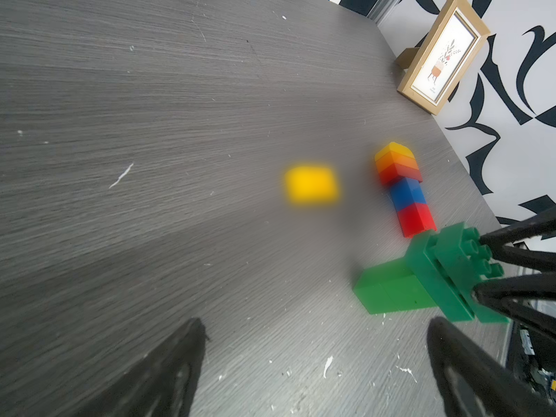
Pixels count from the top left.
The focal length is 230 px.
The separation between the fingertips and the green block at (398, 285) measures 129 millimeters.
